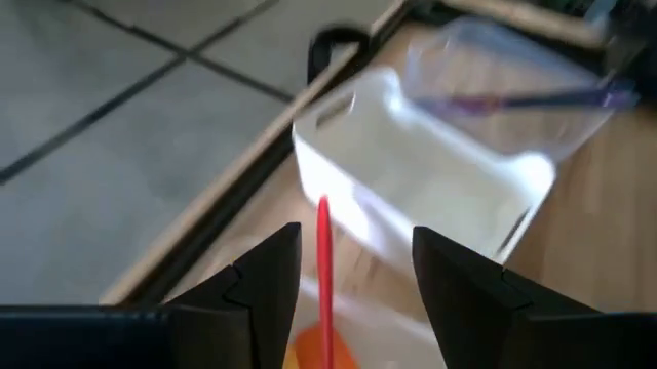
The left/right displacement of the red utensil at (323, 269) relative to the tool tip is 1.5 cm left.
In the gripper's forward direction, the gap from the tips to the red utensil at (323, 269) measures 9.3 cm.
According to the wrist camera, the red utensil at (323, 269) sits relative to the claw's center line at 7.1 cm down.
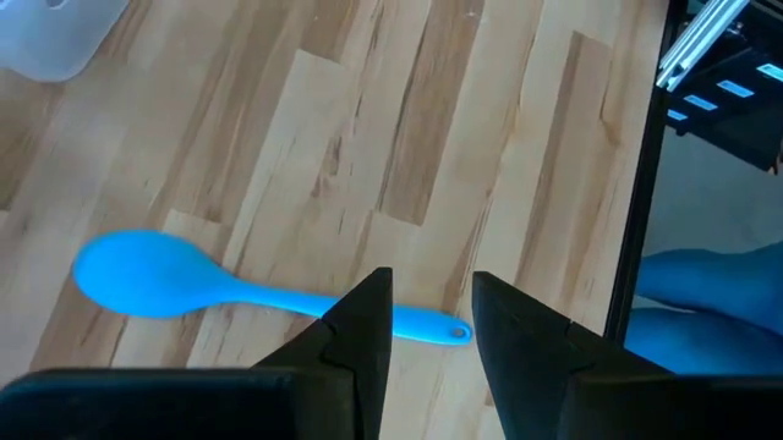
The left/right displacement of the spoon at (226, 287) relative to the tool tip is 12.4 cm left.
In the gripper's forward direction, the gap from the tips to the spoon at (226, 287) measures 14.1 cm.
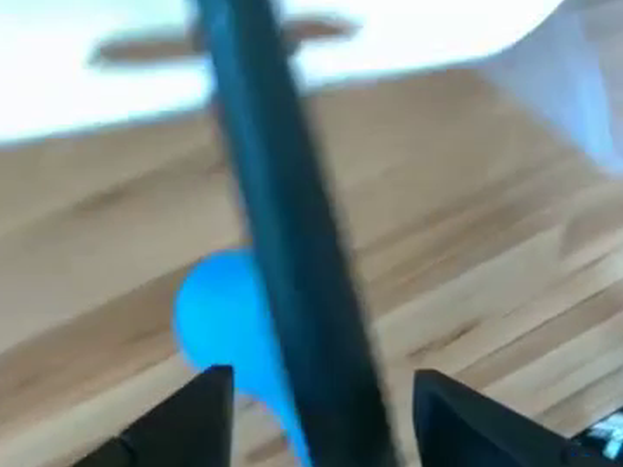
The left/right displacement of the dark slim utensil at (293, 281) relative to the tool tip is 0.7 cm left.
